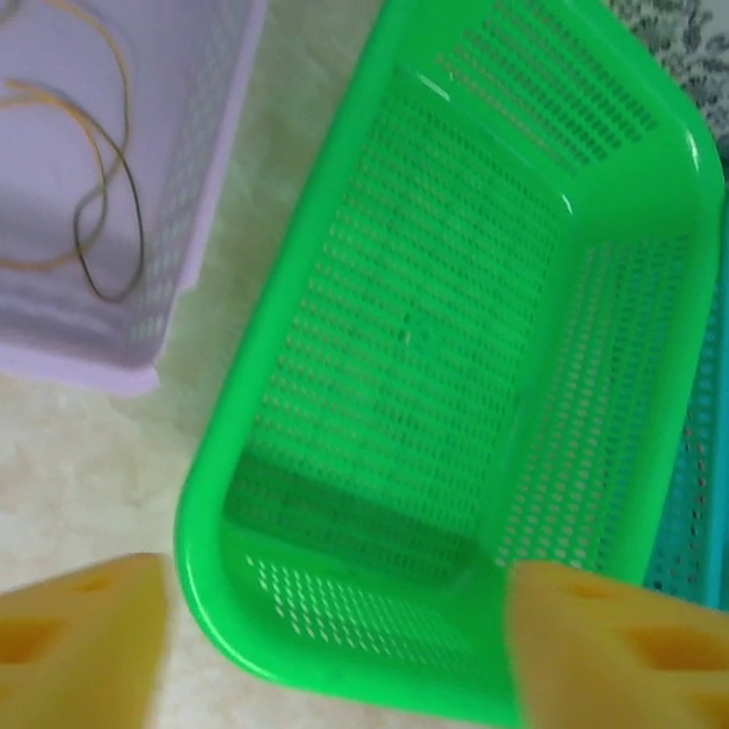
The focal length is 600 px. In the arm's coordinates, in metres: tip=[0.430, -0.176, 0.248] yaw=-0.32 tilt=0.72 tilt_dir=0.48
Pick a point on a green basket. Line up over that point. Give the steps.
Green basket: at (453, 403)
Spot straight below the gripper: (94, 454)
Offset right in the image: about 0.217 m
Offset up in the image: about 0.025 m
Image right, in the arm's axes = (cos(yaw), sin(yaw)) = (cos(-0.32), sin(-0.32)) = (0.949, -0.315)
Image up, in the arm's axes = (-sin(yaw), cos(yaw)) = (0.315, 0.949)
Move = offset right * image right + offset up * image up = 0.217 * (0.949, -0.315) + 0.025 * (0.315, 0.949) = (0.214, -0.045) m
New position = tip + move = (0.430, -0.176) + (0.214, -0.045) = (0.644, -0.221) m
Distance to move = sqrt(0.214^2 + (-0.045)^2) = 0.219 m
Lined up before moving (within 0.02 m)? 0.219 >= 0.02, so no
